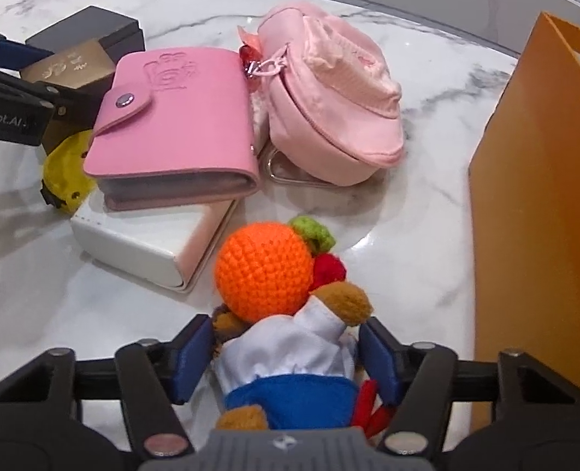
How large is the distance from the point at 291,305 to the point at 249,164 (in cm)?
5.7

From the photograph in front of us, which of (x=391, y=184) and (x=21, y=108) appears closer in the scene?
(x=21, y=108)

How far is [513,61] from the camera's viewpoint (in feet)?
1.15

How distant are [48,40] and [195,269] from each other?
0.22 meters

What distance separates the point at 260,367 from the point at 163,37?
29.8cm

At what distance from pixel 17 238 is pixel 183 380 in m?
0.15

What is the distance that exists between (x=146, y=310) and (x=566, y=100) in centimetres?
19.6

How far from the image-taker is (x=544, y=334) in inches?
4.54

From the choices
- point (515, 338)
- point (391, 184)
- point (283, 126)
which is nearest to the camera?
point (515, 338)

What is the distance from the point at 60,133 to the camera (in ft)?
0.64

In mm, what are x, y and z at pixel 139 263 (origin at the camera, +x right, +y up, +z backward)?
(-63, -12, -165)

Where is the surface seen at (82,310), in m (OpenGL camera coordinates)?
(-0.094, -0.034, -0.166)

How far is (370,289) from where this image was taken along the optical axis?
18.7cm

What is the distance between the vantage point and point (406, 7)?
129.0cm

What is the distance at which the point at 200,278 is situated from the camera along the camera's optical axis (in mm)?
182

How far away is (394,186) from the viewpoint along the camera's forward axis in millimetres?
226

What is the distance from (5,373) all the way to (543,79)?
27.3 cm

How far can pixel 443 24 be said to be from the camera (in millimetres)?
1276

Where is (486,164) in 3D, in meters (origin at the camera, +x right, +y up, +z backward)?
(0.110, 0.040, -0.209)

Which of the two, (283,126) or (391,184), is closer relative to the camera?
(283,126)

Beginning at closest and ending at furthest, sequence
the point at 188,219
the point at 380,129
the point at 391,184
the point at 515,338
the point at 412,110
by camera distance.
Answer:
the point at 515,338 < the point at 188,219 < the point at 380,129 < the point at 391,184 < the point at 412,110

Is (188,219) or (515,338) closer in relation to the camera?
(515,338)

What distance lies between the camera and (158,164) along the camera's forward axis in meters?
0.15
